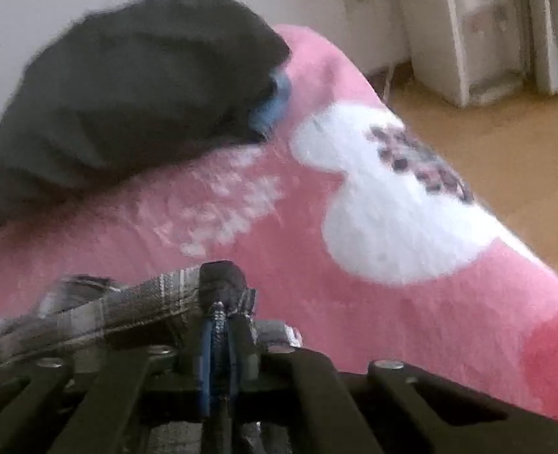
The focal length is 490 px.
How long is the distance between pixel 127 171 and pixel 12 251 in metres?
0.129

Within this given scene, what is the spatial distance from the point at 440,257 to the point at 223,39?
19.8cm

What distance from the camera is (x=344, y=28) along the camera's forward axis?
1252mm

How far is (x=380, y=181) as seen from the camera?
0.281 metres

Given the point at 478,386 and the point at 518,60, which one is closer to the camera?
the point at 478,386

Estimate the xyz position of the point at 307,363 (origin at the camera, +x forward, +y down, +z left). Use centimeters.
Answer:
(9.3, 2.6, -0.6)

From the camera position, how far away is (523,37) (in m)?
1.094

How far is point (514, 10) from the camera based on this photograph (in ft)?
3.439

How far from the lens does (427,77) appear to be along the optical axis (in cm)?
130.9

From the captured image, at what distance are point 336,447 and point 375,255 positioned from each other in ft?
0.596

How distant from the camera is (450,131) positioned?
3.781 ft

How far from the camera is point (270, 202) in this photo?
301 millimetres

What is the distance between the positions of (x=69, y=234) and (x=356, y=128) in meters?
0.226

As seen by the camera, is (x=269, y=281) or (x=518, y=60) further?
(x=518, y=60)

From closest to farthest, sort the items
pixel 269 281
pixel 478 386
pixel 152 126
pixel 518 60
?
pixel 478 386 → pixel 269 281 → pixel 152 126 → pixel 518 60

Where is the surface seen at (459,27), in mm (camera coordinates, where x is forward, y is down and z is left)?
(1062, -470, -445)

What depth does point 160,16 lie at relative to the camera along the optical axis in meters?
0.390

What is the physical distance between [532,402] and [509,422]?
0.367ft

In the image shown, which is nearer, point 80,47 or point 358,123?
point 358,123

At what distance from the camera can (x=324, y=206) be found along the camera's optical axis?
281mm

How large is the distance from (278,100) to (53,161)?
17.4 cm

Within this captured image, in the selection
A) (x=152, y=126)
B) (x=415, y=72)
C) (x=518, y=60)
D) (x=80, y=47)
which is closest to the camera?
(x=152, y=126)

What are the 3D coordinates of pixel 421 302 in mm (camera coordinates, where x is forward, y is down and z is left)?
(211, 33, -64)
